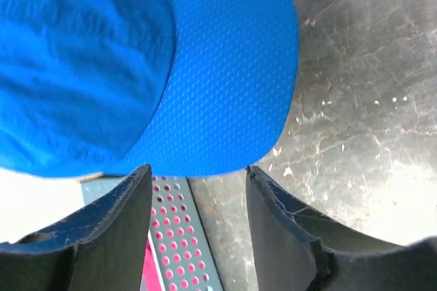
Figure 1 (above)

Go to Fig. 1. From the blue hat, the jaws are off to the right as seen in the photo.
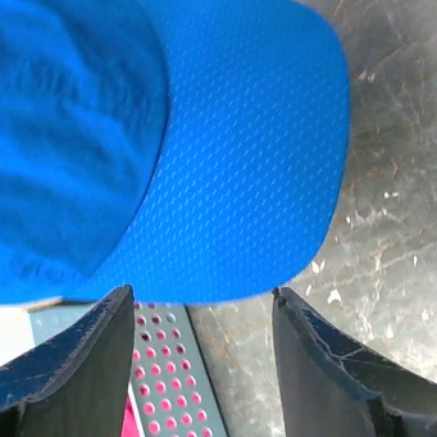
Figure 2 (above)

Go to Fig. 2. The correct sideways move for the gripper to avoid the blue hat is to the right.
